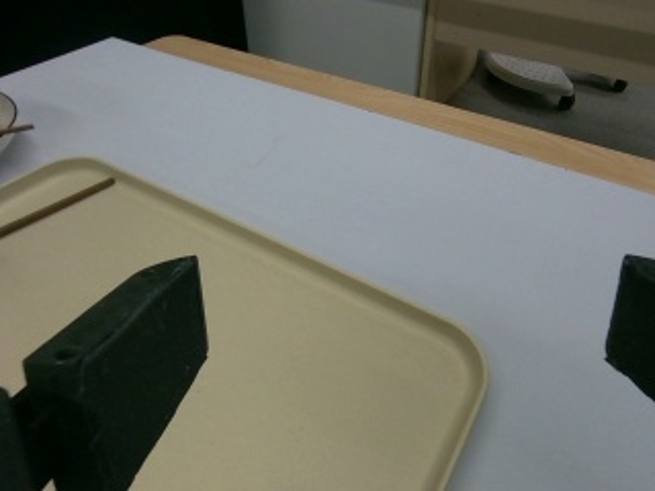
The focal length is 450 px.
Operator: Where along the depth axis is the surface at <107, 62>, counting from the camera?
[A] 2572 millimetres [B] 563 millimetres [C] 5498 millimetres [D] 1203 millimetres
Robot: B
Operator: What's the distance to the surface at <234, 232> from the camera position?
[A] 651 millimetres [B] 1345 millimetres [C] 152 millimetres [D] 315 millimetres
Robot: D
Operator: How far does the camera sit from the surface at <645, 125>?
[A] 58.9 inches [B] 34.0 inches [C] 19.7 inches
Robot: A
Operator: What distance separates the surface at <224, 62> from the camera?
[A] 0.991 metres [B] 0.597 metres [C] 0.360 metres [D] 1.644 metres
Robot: B
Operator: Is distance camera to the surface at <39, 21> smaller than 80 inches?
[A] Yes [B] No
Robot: A
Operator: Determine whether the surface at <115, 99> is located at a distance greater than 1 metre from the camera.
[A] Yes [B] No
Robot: B
